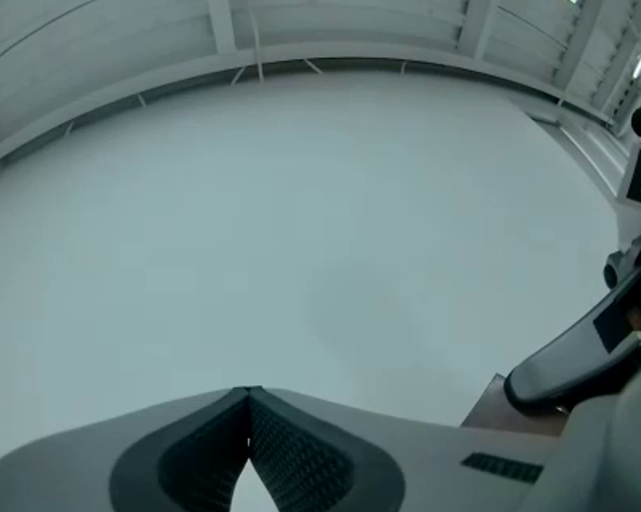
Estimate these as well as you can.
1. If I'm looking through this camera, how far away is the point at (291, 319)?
It's about 55.8 centimeters away.
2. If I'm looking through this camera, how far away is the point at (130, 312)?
It's about 48.8 centimeters away.
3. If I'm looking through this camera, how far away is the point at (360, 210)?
It's about 78.1 centimeters away.
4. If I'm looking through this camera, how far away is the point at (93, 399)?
It's about 35.0 centimeters away.
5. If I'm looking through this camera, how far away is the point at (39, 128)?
It's about 78.0 centimeters away.
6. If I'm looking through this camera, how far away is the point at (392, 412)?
It's about 47.7 centimeters away.
